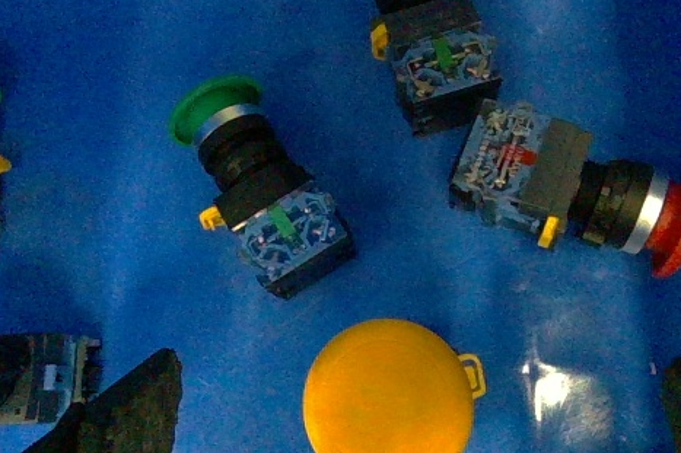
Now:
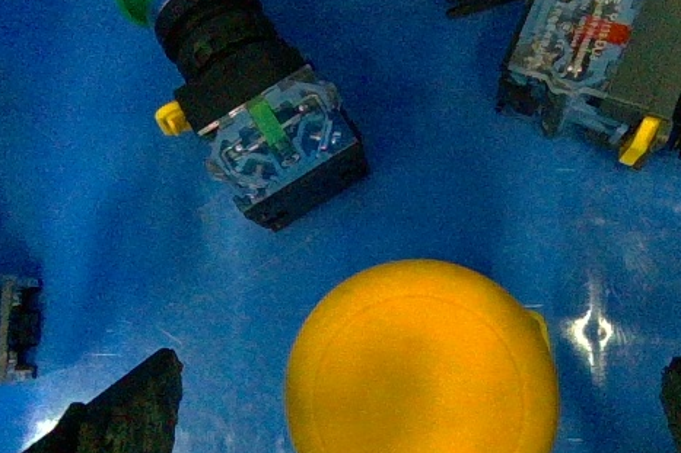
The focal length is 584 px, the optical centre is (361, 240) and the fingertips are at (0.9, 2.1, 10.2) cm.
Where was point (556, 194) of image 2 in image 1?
[496, 269]
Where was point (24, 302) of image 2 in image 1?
[90, 357]
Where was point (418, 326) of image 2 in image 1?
[386, 358]
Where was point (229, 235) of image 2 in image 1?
[252, 304]
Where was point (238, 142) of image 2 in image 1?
[260, 235]
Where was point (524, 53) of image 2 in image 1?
[464, 170]
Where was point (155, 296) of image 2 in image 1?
[192, 352]
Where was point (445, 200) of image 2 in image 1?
[414, 274]
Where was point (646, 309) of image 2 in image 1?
[564, 354]
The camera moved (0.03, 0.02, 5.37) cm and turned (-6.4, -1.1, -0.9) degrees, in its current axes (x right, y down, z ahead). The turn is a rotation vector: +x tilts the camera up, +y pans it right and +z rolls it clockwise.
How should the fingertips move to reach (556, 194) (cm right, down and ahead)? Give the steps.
Same point in image 1: (496, 269)
Lens distortion: small
With the camera's turn undone = (496, 269) rotated by (6.4, 1.1, 0.9) degrees = (508, 206)
Shift in x = 508 - 556 = -48 px
Pixels from centre = 508 - 361 = 147 px
Depth = (focal length * move right - pixels from centre * move ahead) / shift = (584 * 0.03 - 147 * 5.37) / (-48) = (17.52 - 789.39) / (-48) = -771.87 / (-48) = 16.1 cm
Right of the camera = (x - centre x) * depth / focal length = (556 - 361) * 16.1 / 584 = 5.4 cm
Down from the camera = (y - centre y) * depth / focal length = (194 - 240) * 16.1 / 584 = -1.3 cm
Offset = (right, down, depth) - fingertips = (5.4, -1.3, 16.1) - (0.9, 2.1, 10.2) = (4.5, -3.4, 5.9) cm
If I closed now, would that point be between the fingertips? no
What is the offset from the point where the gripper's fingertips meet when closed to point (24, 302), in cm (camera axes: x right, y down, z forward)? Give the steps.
Same point in image 1: (90, 357)
Lens distortion: small
With the camera's turn undone = (90, 357) rotated by (6.4, 1.1, 0.9) degrees = (106, 286)
Shift in x = 106 - 24 = 82 px
Pixels from centre = 106 - 361 = -255 px
Depth = (focal length * move right - pixels from centre * move ahead) / shift = (584 * 0.03 - (-255) * 5.37) / 82 = (17.52 - (-1369.35)) / 82 = 1386.87 / 82 = 16.9 cm
Right of the camera = (x - centre x) * depth / focal length = (24 - 361) * 16.9 / 584 = -9.8 cm
Down from the camera = (y - centre y) * depth / focal length = (302 - 240) * 16.9 / 584 = 1.8 cm
Offset = (right, down, depth) - fingertips = (-9.8, 1.8, 16.9) - (0.9, 2.1, 10.2) = (-10.7, -0.3, 6.7) cm
If I closed now, would that point be between the fingertips? no
